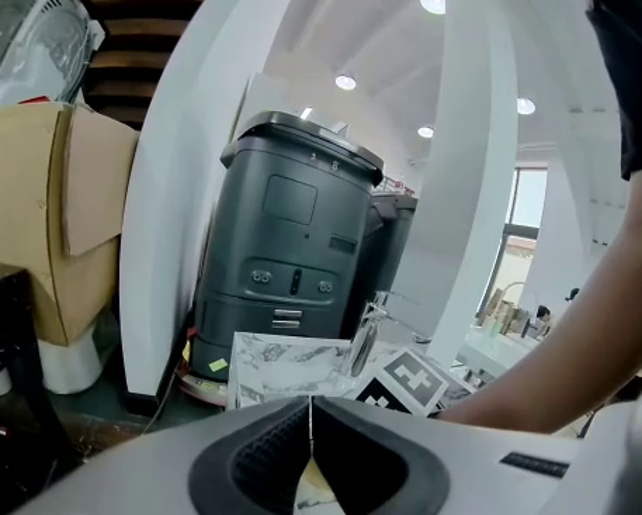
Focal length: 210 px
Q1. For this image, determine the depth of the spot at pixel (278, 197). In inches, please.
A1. 24.8

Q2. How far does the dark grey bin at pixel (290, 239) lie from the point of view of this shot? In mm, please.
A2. 663

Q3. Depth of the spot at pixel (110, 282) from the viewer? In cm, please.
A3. 39.4

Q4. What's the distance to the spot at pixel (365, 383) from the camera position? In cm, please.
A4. 17.4

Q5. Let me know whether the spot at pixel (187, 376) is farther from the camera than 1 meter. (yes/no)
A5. no

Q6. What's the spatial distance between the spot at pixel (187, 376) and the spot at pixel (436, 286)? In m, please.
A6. 0.905

